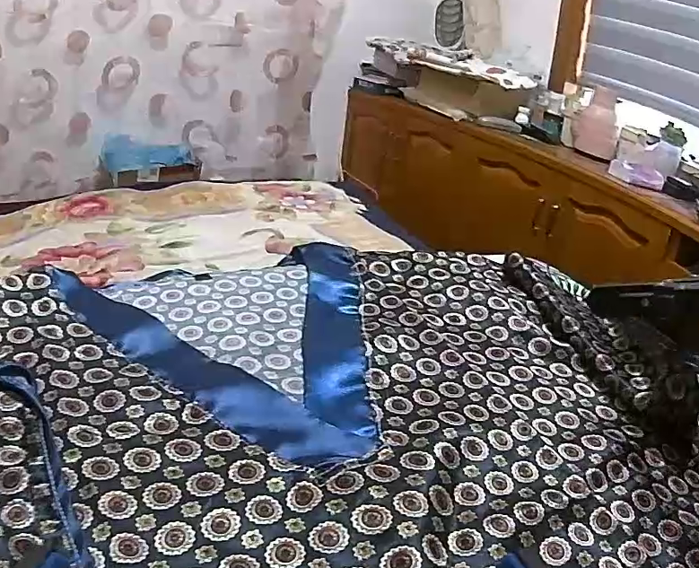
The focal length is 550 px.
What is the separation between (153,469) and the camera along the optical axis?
22.1 centimetres

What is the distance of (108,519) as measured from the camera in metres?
0.19

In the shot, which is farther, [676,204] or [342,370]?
[676,204]

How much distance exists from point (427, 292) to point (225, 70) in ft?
6.18

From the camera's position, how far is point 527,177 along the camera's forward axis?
1617mm

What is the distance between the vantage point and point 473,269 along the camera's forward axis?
487 millimetres

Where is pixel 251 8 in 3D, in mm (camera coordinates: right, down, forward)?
(-340, -1098, 1954)

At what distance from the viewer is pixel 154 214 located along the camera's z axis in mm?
1273

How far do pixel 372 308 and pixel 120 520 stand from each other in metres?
0.23

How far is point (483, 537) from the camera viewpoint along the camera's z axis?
22.2 cm

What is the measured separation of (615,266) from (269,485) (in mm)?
1375

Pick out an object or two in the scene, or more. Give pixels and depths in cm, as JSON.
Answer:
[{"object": "navy satin garment", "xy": [290, 522], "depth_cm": 21.0}, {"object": "wooden cabinet", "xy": [514, 190], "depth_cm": 165.6}]

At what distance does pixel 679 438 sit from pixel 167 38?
6.772 ft

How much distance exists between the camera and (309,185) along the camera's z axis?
63.90 inches

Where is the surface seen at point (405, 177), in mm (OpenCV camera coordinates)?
(220, -421, 2131)

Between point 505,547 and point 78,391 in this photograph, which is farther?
point 78,391

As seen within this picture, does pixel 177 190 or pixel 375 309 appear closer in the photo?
pixel 375 309

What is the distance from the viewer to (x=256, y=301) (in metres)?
0.37
